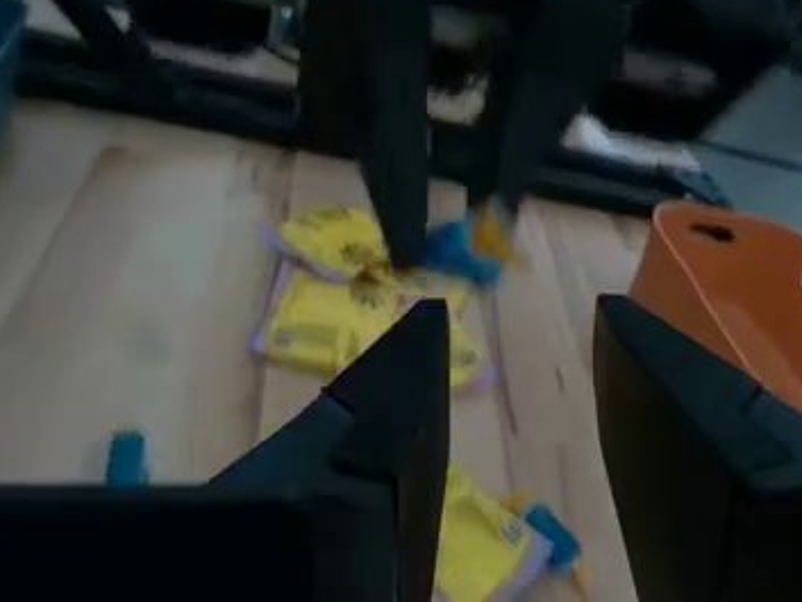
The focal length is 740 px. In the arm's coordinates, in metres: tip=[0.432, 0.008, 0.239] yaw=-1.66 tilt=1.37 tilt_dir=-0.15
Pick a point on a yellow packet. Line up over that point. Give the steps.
Yellow packet: pixel (332, 239)
Spot straight below the gripper: below the image
Offset right in the image ≈ -0.019 m
Offset up in the image ≈ 0.321 m
Image right, in the arm's axes = (cos(yaw), sin(yaw)) = (cos(-1.66), sin(-1.66)) = (-0.089, -0.996)
Image up, in the arm's axes = (-sin(yaw), cos(yaw)) = (0.996, -0.089)
Move = offset right * image right + offset up * image up = -0.019 * (-0.089, -0.996) + 0.321 * (0.996, -0.089) = (0.321, -0.010) m
New position = tip + move = (0.432, 0.008) + (0.321, -0.010) = (0.753, -0.002) m
Length of the move = sqrt(0.321^2 + (-0.010)^2) = 0.321 m
Already lined up (within 0.02 m)? 0.321 >= 0.02, so no
